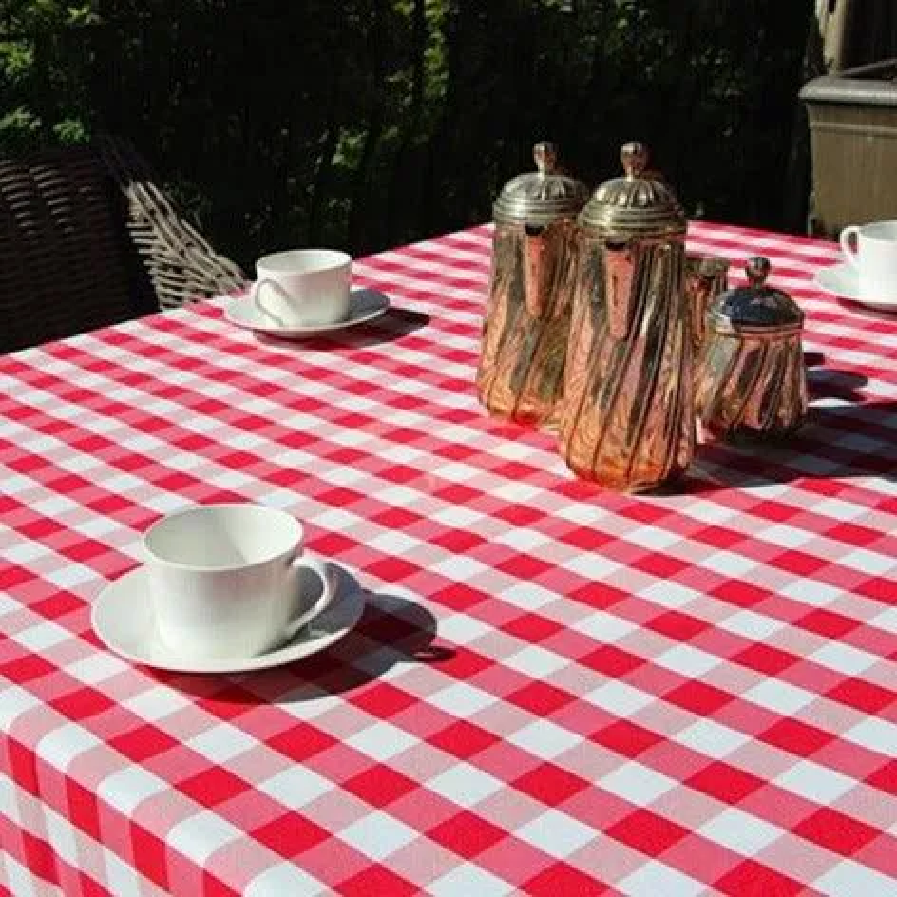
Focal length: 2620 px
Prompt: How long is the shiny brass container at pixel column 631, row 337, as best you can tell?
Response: approx. 22 cm

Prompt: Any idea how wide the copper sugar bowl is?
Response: approx. 7 cm

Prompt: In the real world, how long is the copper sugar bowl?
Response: approx. 12 cm

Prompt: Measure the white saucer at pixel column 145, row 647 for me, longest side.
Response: approx. 15 cm

